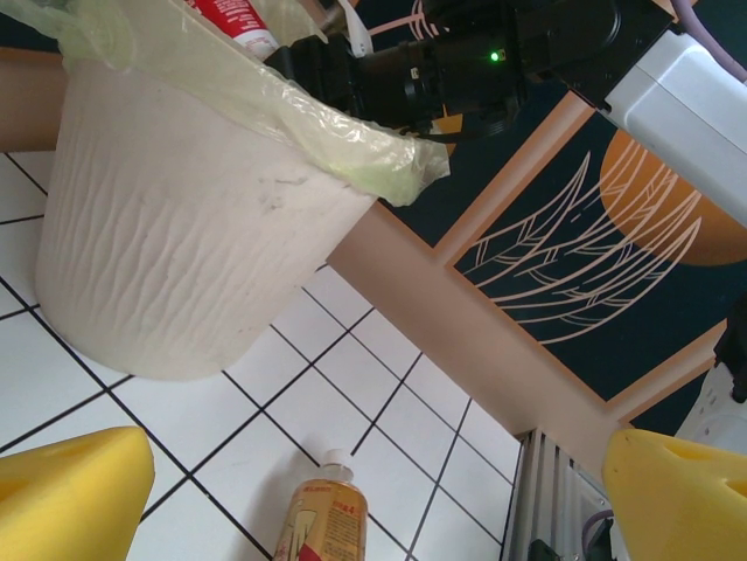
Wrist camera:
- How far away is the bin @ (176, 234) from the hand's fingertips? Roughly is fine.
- Close to 10 inches.
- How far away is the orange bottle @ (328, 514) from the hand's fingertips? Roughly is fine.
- Close to 12 inches.
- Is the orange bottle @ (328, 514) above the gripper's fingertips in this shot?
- No.
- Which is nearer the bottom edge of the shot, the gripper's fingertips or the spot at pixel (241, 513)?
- The spot at pixel (241, 513) is closer to the bottom edge than the gripper's fingertips.
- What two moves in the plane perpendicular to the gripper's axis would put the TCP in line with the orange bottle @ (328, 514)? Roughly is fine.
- You'd move 1 inch left and 10 inches down.
